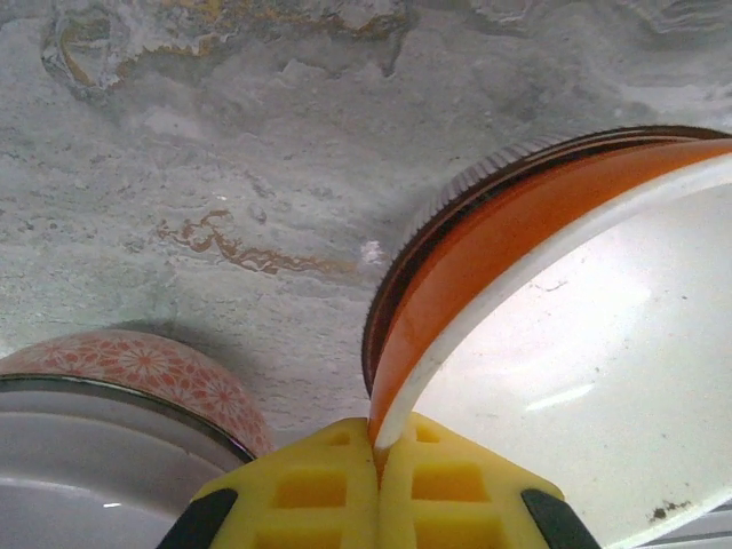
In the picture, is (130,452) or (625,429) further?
(625,429)

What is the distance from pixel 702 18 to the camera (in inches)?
4.95

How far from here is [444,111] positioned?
0.138 m

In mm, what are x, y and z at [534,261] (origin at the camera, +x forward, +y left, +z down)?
(65, -24, -2)

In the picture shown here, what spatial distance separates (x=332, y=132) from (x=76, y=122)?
8.0cm

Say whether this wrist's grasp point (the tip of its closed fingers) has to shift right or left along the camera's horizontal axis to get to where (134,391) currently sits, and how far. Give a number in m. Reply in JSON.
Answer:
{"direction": "left", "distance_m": 0.065}

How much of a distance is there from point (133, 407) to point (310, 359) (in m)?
0.081

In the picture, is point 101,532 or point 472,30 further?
point 472,30

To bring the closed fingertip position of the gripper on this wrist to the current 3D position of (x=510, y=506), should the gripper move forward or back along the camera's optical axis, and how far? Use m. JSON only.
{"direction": "back", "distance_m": 0.035}

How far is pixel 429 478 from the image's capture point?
0.070m

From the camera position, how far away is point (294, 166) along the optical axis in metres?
0.146

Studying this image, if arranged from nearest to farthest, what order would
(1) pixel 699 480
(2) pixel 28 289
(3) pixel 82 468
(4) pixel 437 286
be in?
(4) pixel 437 286, (3) pixel 82 468, (1) pixel 699 480, (2) pixel 28 289

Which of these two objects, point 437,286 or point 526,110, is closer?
point 437,286

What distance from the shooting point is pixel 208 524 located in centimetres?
5.5

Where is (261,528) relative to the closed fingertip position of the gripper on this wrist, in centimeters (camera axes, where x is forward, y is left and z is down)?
(-3.6, 1.5, -0.3)

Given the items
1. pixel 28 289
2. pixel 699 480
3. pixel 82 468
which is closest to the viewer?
pixel 82 468

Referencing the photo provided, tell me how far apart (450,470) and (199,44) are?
128 mm

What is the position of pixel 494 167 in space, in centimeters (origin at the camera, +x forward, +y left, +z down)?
(14.3, -3.9, -3.4)

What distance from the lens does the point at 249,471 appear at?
0.068 meters

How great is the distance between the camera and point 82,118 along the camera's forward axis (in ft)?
0.450

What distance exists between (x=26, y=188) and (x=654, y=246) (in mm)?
192

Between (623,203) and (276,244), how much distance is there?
0.120 m

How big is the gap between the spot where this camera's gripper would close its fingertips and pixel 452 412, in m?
0.041

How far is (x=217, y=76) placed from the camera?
0.432 feet

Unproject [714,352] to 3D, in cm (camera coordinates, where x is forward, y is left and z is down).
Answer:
(12.1, -9.4, 2.1)

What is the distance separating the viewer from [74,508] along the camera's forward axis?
0.100m

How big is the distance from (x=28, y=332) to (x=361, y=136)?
15.7cm
